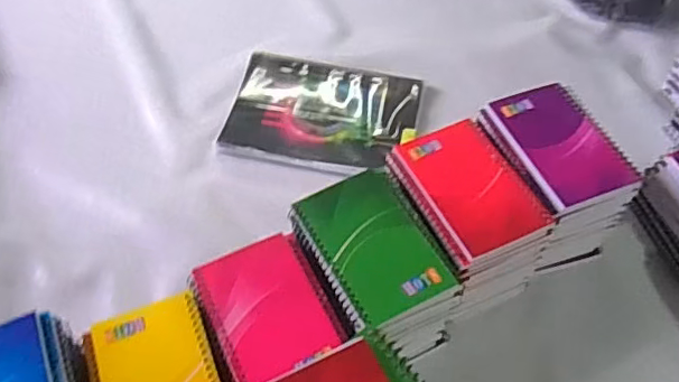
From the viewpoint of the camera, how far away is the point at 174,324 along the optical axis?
0.470 metres

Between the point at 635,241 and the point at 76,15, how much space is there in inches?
28.95

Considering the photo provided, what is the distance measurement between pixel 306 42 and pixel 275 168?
0.646 ft

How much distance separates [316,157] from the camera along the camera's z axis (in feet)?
2.267

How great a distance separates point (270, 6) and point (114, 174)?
313 mm

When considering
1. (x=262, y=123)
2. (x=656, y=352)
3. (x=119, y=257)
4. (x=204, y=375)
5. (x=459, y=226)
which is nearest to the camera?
(x=204, y=375)

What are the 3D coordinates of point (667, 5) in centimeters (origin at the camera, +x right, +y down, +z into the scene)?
(39.2, -22.2, 75.6)

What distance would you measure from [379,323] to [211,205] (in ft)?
0.882

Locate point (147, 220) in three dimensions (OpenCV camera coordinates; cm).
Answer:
(-20.1, 3.1, 64.8)

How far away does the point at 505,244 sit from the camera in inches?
19.95

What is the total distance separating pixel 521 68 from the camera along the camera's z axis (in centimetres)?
76.9

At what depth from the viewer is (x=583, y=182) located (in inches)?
20.73

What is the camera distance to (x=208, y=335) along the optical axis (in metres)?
0.464

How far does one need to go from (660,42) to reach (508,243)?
0.432 metres

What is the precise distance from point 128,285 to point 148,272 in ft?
0.074

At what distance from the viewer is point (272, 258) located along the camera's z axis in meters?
0.501

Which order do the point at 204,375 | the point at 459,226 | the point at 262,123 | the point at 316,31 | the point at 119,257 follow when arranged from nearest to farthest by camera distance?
the point at 204,375, the point at 459,226, the point at 119,257, the point at 262,123, the point at 316,31

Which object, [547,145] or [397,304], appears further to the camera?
[547,145]

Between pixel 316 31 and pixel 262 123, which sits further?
pixel 316 31

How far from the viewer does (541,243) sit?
52.7 centimetres

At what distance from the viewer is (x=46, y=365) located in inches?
17.06

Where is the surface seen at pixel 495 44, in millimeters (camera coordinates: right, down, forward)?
(199, -186, 800)

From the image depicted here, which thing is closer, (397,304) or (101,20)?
(397,304)
